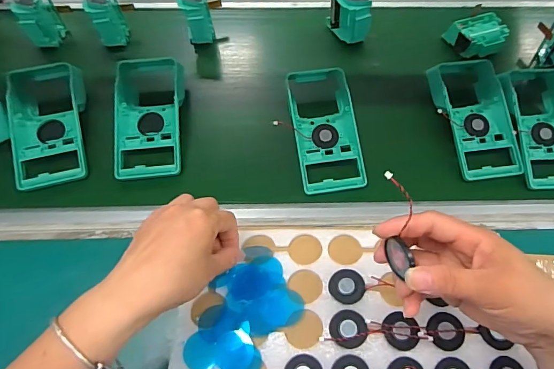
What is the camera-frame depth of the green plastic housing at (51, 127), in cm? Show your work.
Opposite edges: (44, 64), (56, 185)
Actual span across the line of sight ≈ 16.2 cm
Span in pixels = √((56 - 44)² + (185 - 64)²) = 122 px
Focal length ≈ 390 px
Distance = focal length · actual span / span in pixels = 390 · 16.2 / 122 = 51.8 cm
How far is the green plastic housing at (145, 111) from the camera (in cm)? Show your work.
Opposite edges: (148, 58), (148, 178)
Actual span across the line of sight ≈ 16.3 cm
Span in pixels = 178 - 58 = 120 px
Distance = focal length · actual span / span in pixels = 390 · 16.3 / 120 = 53.0 cm
